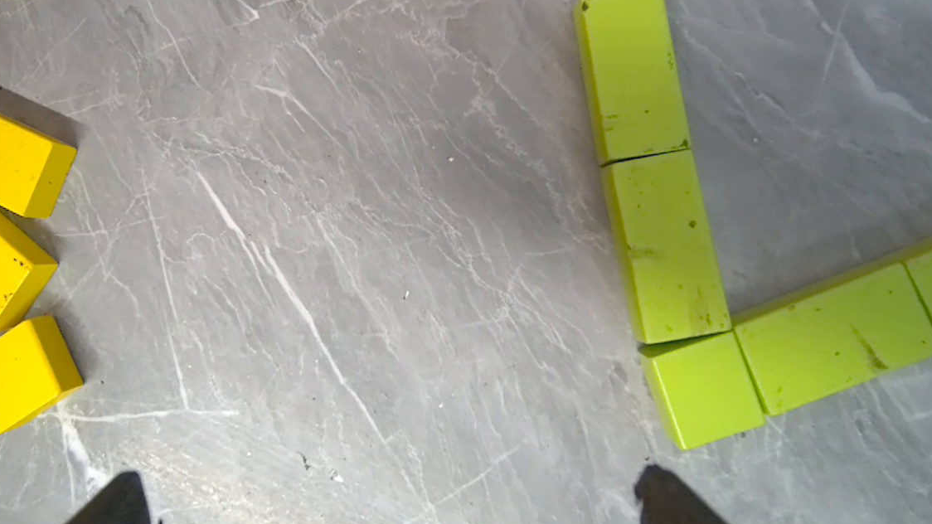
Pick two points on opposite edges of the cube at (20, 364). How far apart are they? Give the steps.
Actual span ≈ 3.2 cm
Edge pixels: (5, 333), (42, 411)
Span in the image = √((42 − 5)² + (411 − 333)²) = 86 px
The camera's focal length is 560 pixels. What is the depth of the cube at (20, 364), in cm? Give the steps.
Depth = focal length × actual span ÷ span in the image = 560 × 3.2 ÷ 86 = 20.8 cm
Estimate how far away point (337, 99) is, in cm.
23.1
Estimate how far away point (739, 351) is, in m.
0.19
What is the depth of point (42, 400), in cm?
21.2
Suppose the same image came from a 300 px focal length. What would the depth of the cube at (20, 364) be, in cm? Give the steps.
Depth = focal length × actual span ÷ span in the image = 300 × 3.2 ÷ 86 = 11.2 cm
